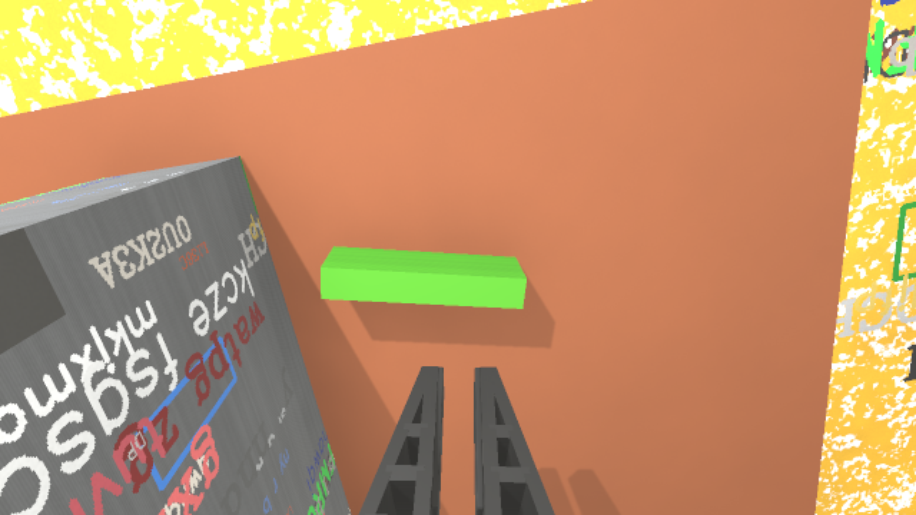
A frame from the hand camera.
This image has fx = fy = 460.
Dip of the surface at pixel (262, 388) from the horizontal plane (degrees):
90°
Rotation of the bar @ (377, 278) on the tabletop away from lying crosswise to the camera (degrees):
5°
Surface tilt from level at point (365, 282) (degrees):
0°
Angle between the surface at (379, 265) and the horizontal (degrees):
88°
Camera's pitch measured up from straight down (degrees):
20°
